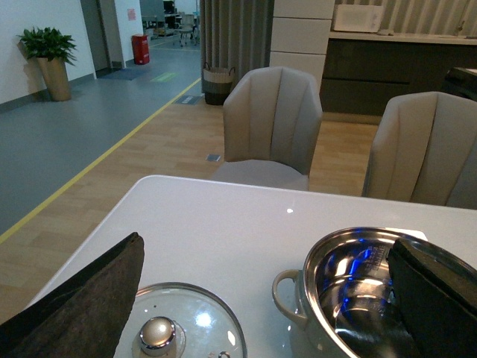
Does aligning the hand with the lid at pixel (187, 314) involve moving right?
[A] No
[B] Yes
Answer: A
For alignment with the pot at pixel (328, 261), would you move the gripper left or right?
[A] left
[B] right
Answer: B
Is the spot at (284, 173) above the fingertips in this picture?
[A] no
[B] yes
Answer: B
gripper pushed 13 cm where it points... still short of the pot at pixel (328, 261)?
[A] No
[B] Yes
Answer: B
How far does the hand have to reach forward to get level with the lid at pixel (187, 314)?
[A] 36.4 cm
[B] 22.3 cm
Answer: B
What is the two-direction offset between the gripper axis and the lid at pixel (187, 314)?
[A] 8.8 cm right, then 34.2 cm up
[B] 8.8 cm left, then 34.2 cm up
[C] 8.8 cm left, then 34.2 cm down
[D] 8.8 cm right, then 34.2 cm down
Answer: C
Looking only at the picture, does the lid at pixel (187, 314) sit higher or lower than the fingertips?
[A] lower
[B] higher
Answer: A
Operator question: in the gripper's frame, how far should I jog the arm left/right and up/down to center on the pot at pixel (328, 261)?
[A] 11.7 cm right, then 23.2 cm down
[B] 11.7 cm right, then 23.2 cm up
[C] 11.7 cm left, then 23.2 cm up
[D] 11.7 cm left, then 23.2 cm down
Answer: A
